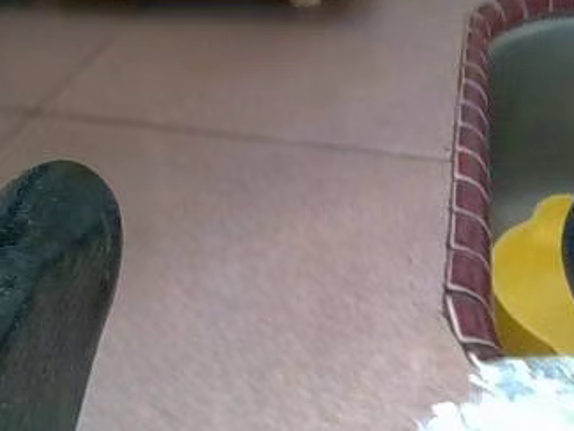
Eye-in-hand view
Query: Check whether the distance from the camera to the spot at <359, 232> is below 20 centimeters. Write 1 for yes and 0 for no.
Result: 0
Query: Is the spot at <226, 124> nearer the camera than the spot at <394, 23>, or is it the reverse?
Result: spot at <226, 124>
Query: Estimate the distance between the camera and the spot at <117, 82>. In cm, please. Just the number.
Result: 33.2
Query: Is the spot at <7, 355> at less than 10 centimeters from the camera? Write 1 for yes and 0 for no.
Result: 1
